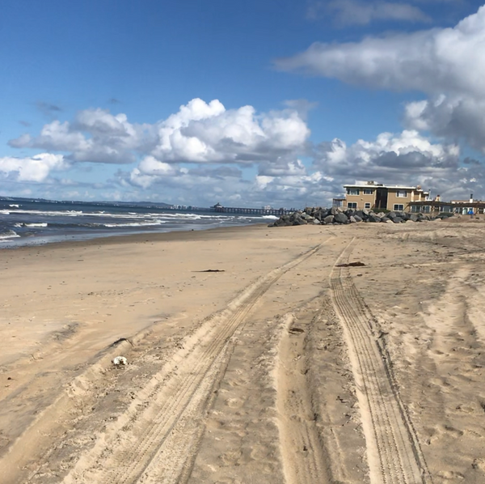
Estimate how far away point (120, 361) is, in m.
5.678
